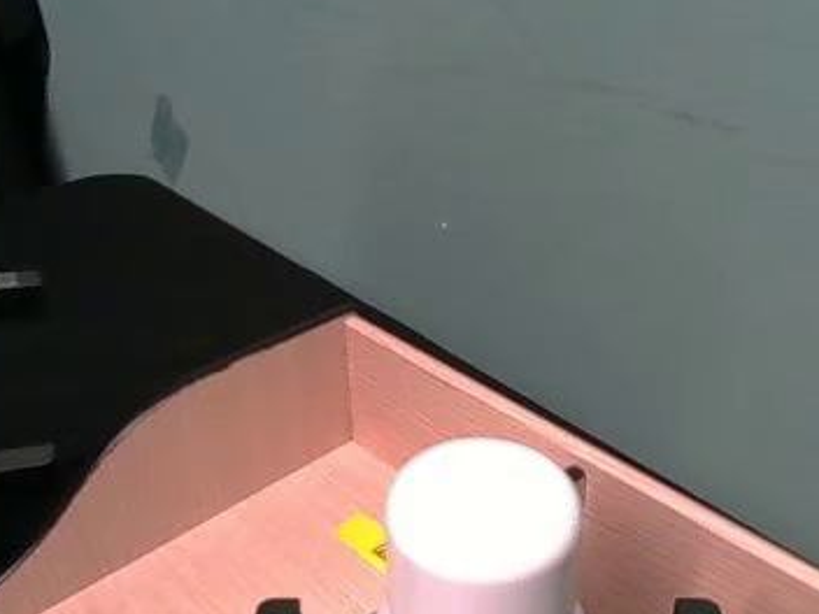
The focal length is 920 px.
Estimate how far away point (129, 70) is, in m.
0.776
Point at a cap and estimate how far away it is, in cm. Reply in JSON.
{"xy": [485, 510], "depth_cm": 16.0}
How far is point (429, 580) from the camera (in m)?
0.154
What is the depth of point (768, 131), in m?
0.364
